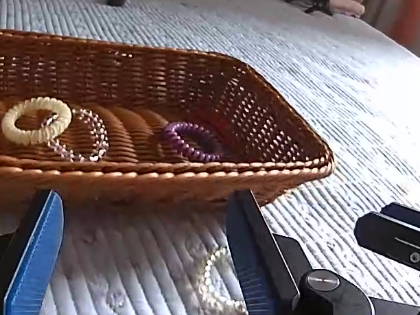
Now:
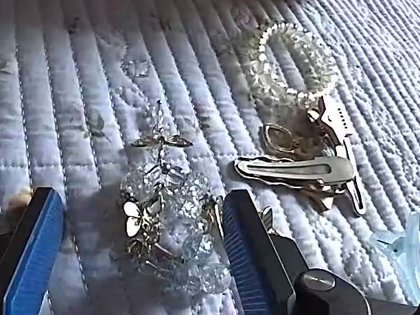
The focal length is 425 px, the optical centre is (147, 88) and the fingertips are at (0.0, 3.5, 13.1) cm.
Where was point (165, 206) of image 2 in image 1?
out of view
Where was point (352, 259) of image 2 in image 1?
out of view
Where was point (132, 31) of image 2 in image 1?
[111, 273]
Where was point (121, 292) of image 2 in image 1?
out of view
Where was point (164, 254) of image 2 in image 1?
out of view
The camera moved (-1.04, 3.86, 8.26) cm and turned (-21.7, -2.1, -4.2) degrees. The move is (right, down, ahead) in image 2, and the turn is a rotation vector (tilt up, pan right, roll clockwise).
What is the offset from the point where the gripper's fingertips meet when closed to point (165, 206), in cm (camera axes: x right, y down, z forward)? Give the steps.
In image 1: out of view, so can't triangulate
Depth by eye ≈ 13.4 cm
Right of the camera = (x − centre x) × depth / focal length = (165 − 147) × 13.4 / 425 = 0.6 cm
Down from the camera = (y − centre y) × depth / focal length = (206 − 88) × 13.4 / 425 = 3.7 cm
Offset = (right, down, depth) − fingertips = (0.6, 3.7, 13.4) − (0.0, 3.5, 13.1) = (0.6, 0.2, 0.3) cm
Between the fingers? yes
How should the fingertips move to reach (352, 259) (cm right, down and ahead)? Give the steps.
In image 1: out of view, so can't triangulate
Depth by eye ≈ 14.2 cm
Right of the camera ≈ 8.0 cm
Down from the camera ≈ 6.7 cm
Offset = (right, down, depth) − fingertips = (8.0, 6.7, 14.2) − (0.0, 3.5, 13.1) = (8.0, 3.2, 1.1) cm
Between the fingers? no
